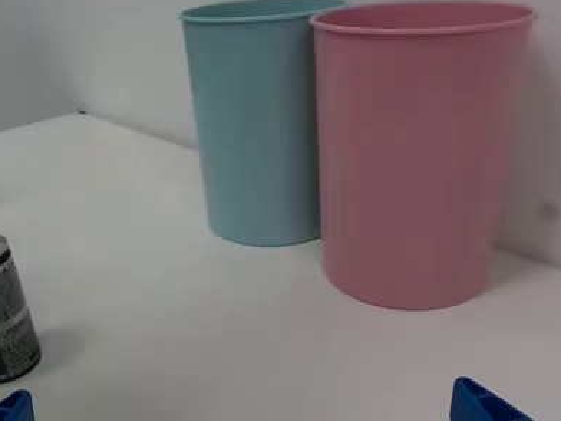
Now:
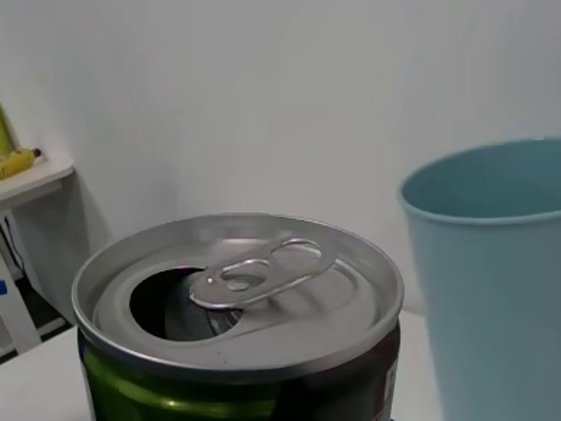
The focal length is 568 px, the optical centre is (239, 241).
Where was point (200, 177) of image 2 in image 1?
[62, 40]
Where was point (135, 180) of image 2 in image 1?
[4, 44]
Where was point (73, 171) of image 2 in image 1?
out of view
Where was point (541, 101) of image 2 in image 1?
out of view
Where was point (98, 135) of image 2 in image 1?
out of view
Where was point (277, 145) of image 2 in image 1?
[127, 8]
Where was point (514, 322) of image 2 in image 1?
[238, 104]
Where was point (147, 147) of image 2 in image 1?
[17, 8]
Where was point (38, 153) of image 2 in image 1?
out of view
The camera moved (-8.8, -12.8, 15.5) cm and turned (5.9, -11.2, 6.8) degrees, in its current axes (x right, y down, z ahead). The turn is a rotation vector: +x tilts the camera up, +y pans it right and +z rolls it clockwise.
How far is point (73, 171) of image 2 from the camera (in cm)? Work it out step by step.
In image 1: out of view, so can't triangulate
Estimated depth ≈ 162.4 cm
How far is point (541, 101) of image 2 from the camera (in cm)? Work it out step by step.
In image 1: out of view, so can't triangulate
Estimated depth ≈ 45.7 cm
